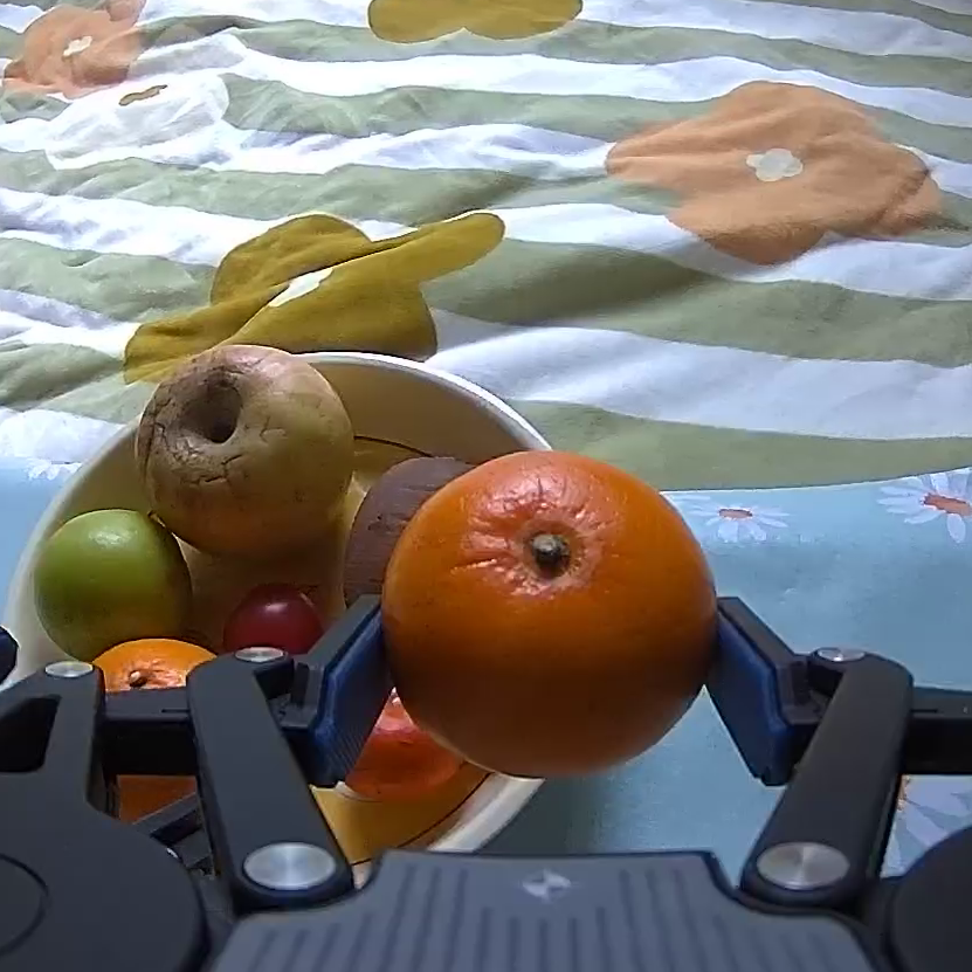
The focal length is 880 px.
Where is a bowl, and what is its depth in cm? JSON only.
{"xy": [405, 408], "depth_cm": 30.8}
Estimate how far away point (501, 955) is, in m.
0.05
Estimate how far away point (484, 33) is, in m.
0.91
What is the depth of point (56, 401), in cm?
60.7
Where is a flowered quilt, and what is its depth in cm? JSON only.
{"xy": [743, 213], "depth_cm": 67.0}
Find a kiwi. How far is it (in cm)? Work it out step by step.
Pixel: (379, 503)
Endpoints: (344, 582), (435, 457)
Size in the image = sqrt((435 - 344)^2 + (582 - 457)^2) = 155 px
True size ≈ 4.8 cm
Depth = focal length * true size / size in the image = 880 * 4.8 / 155 = 27.3 cm
